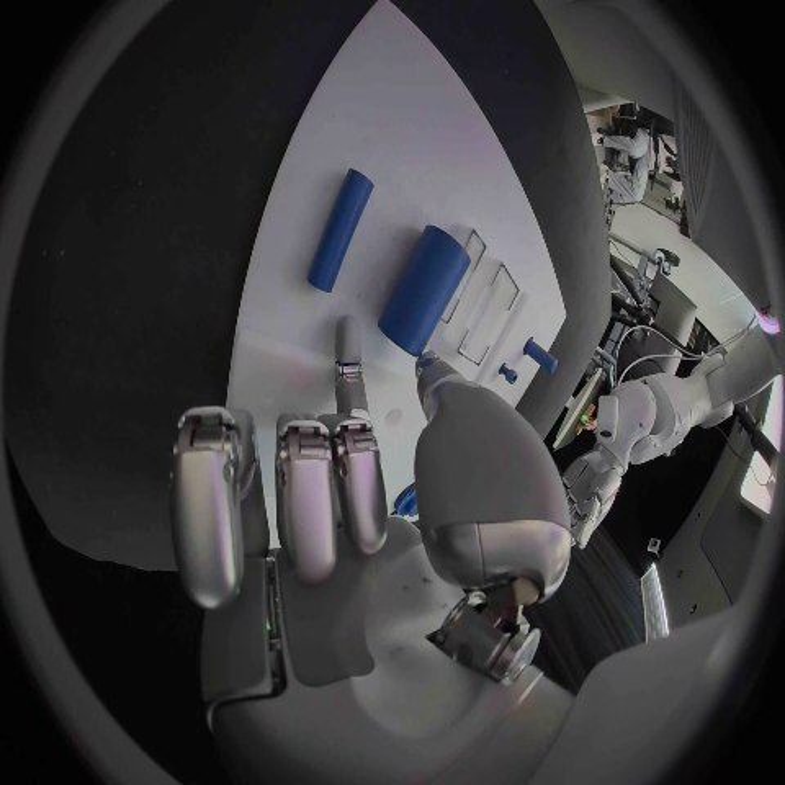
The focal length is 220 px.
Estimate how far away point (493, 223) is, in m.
0.143
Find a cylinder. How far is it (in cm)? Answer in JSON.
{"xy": [437, 265], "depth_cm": 11.4}
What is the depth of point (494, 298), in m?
0.158
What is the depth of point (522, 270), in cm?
18.3
